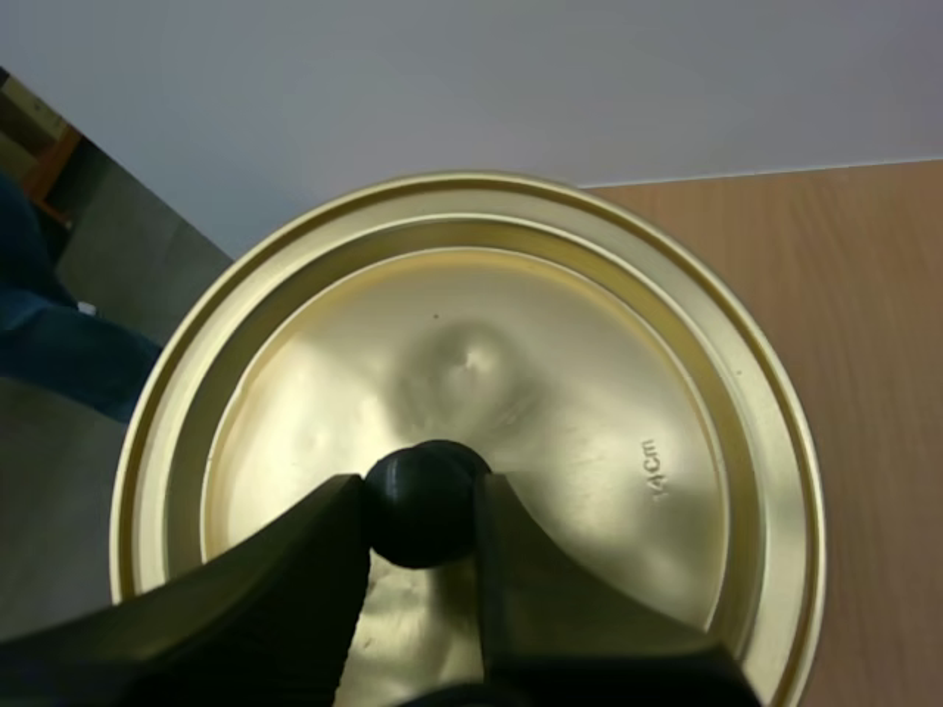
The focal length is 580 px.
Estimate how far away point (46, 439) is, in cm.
150.3
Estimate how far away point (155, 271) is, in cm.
168.1
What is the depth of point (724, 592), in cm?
12.4
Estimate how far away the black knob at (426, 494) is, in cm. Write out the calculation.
Actual span ≈ 2.6 cm
Opposite edges: (426, 442), (426, 566)
Span in the image = 566 − 442 = 124 px
Distance = focal length × actual span ÷ span in the image = 580 × 2.6 ÷ 124 = 12.2 cm
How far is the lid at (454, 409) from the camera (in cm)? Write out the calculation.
Actual span ≈ 15.8 cm
Opposite edges: (159, 362), (816, 467)
Span in the image = √((816 − 159)² + (467 − 362)²) = 665 px
Distance = focal length × actual span ÷ span in the image = 580 × 15.8 ÷ 665 = 13.8 cm
